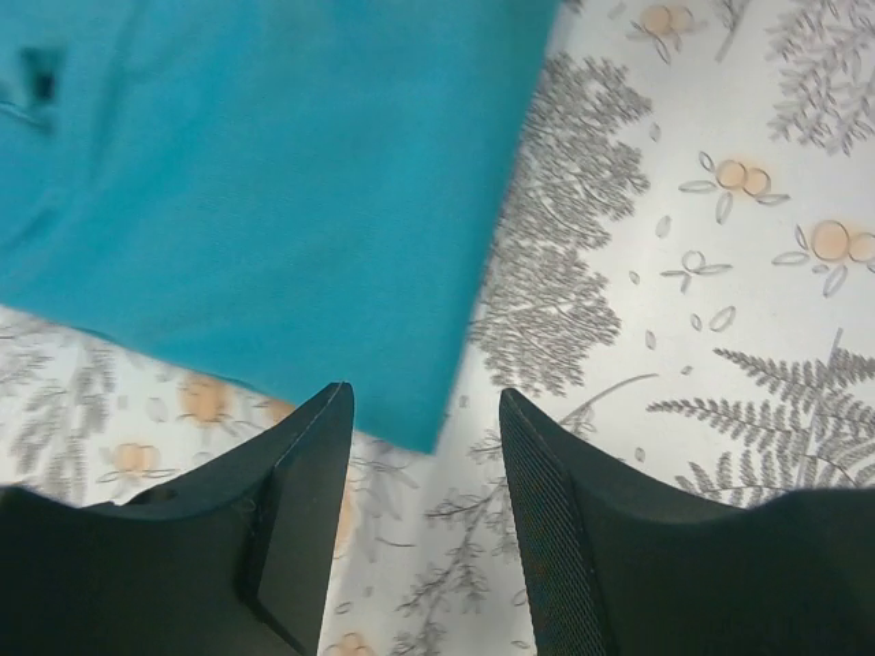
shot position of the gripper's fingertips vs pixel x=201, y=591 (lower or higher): higher
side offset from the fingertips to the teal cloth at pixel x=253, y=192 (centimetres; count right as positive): -6
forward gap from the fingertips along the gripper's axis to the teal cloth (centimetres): 8
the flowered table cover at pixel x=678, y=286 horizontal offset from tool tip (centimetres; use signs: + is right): 8
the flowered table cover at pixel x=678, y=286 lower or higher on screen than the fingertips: higher
